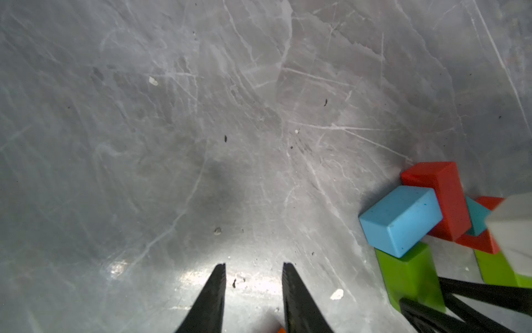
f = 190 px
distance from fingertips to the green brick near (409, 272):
0.13m
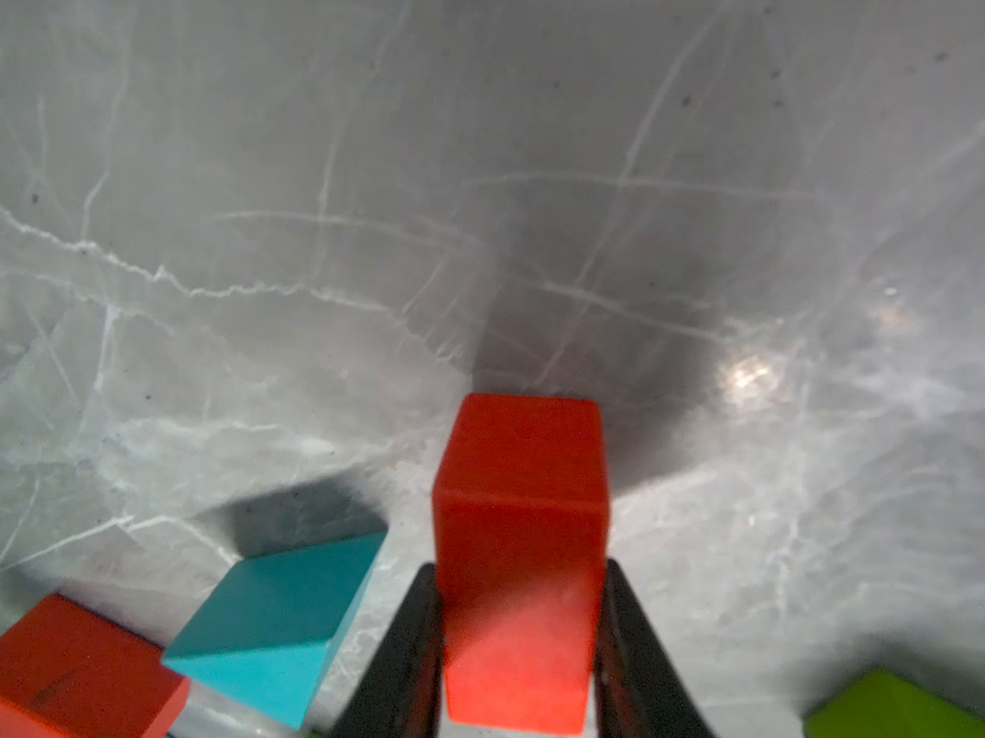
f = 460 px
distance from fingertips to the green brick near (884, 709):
0.10m
